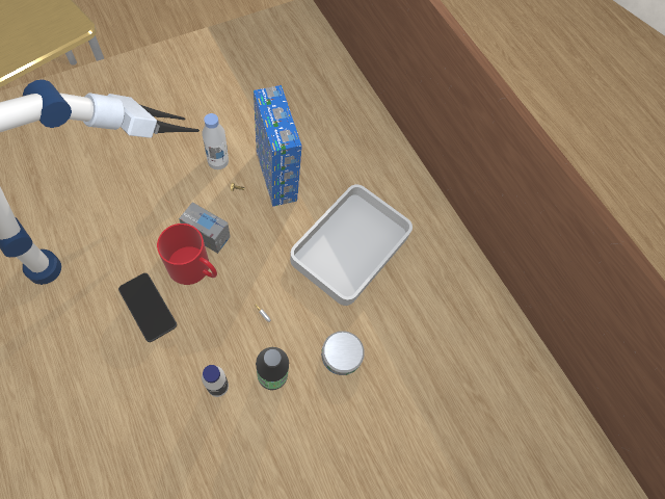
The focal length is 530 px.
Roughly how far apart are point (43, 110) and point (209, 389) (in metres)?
0.553

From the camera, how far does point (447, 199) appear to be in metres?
1.280

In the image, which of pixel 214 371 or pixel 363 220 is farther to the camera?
pixel 363 220

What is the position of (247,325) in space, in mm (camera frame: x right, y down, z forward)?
(-177, 160, 1103)

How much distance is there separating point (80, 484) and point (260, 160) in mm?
765

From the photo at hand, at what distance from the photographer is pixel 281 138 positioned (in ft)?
3.409

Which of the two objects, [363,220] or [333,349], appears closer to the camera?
[333,349]

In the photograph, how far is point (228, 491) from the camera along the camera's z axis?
971 millimetres

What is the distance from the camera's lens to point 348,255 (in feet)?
3.908

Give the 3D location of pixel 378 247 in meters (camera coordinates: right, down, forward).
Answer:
(0.104, -0.004, 1.206)

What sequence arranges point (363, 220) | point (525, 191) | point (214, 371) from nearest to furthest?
point (214, 371), point (525, 191), point (363, 220)

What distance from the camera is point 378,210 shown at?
1.246 metres

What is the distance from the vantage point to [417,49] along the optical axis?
3.765 feet

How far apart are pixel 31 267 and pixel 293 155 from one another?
0.577 m

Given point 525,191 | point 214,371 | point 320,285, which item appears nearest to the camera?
point 214,371

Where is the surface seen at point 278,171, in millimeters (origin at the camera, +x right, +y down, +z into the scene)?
(-111, -163, 1096)

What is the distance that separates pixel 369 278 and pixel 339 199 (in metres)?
0.200

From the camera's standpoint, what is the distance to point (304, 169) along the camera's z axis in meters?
1.276

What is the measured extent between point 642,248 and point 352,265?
1.424 meters

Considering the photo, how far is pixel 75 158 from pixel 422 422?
978 millimetres

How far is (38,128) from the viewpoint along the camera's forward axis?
1250 millimetres

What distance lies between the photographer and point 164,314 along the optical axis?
1086 mm
